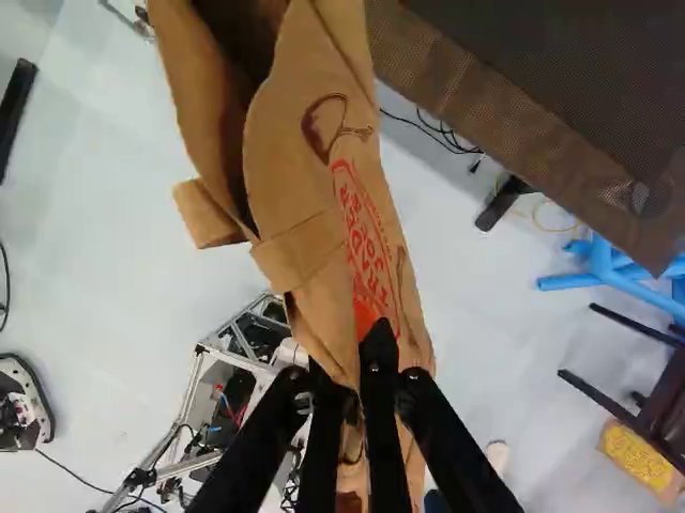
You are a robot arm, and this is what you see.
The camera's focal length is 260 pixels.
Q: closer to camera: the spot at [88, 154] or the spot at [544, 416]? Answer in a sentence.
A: Of the spot at [88, 154] and the spot at [544, 416], the camera is closer to the spot at [88, 154].
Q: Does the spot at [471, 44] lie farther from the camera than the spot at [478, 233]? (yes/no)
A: no
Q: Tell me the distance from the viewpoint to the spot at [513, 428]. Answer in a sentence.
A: The camera depth at the spot at [513, 428] is 134.1 cm.
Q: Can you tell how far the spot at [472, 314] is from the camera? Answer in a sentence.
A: The camera depth at the spot at [472, 314] is 122.2 cm.
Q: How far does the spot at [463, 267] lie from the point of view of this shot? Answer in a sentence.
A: Relative to the camera, the spot at [463, 267] sits at a depth of 117.8 cm.
